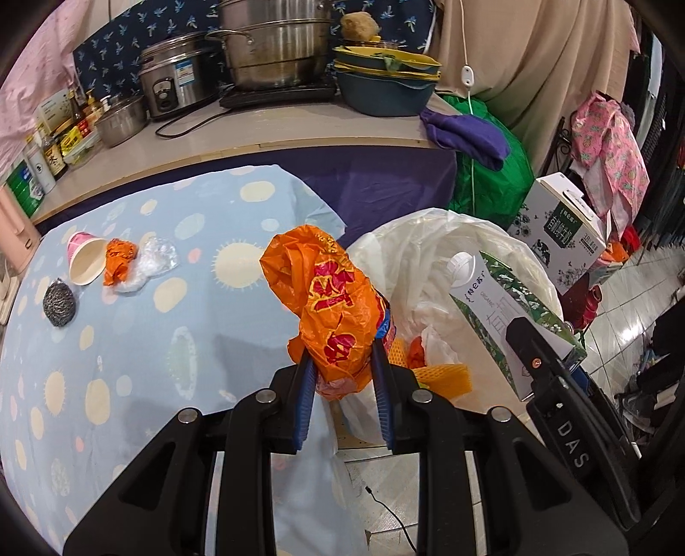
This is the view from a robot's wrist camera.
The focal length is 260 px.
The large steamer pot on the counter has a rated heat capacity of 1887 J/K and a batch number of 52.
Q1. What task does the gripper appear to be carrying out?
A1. It seems to be clearing rubbish from the table into a lined bin.

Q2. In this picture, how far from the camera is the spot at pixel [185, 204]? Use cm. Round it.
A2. Around 33 centimeters.

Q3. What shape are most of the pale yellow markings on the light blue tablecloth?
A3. Round or oval spots

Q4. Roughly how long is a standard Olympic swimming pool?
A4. A standard Olympic swimming pool is 50 metres long.

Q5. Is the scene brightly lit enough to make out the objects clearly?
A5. Yes, the scene is well lit and most objects are clear, though the corners are darkened.

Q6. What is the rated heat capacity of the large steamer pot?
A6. 1887 J/K

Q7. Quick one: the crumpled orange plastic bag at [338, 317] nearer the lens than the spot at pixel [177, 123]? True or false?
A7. True.

